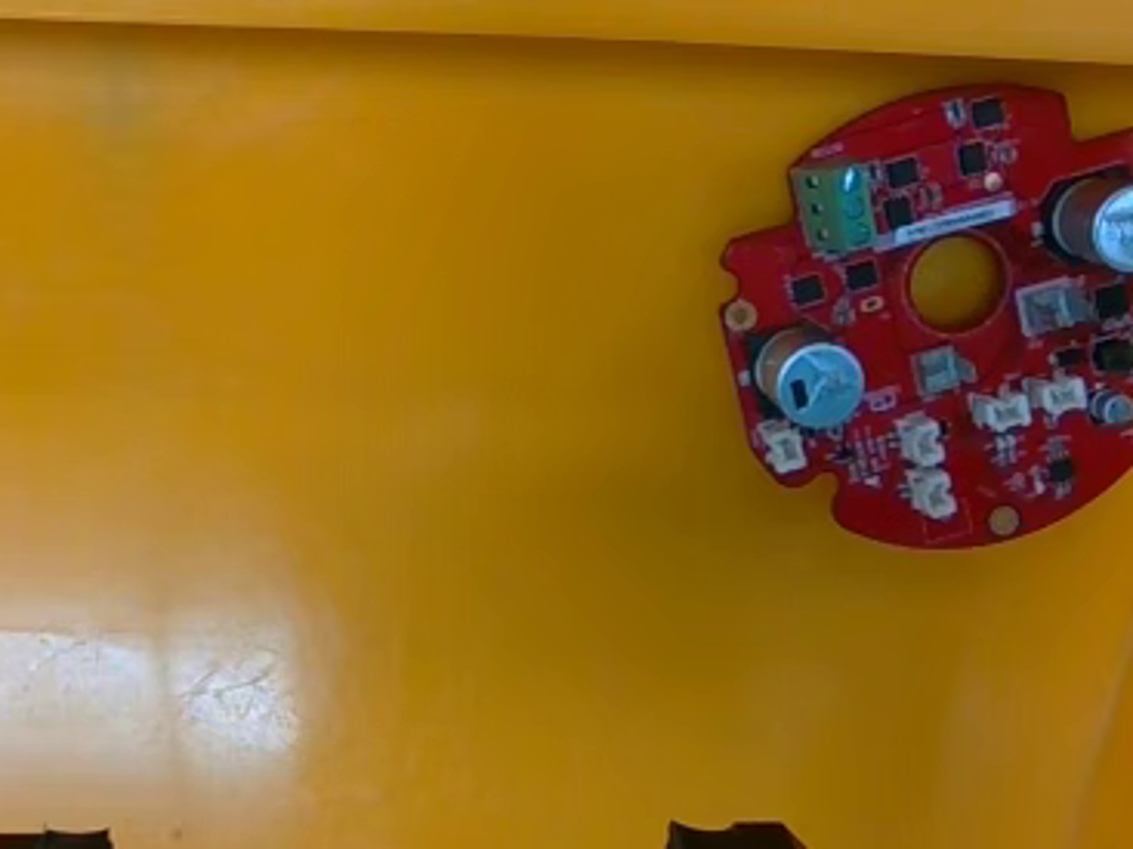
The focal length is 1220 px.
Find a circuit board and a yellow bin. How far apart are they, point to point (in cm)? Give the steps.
Circuit board: at (1045, 402), depth: about 23.5 cm
Yellow bin: at (236, 66), depth: about 22.3 cm
Offset in the image plane: about 16.8 cm
Depth offset = 23.5 - 22.3 = 1.2 cm
Straight-line distance = sqrt(offset in the image plane^2 + depth offset^2) = sqrt(16.8^2 + 1.2^2) = 16.8 cm
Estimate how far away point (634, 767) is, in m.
0.278
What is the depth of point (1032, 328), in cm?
23.5
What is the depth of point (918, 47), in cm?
16.1
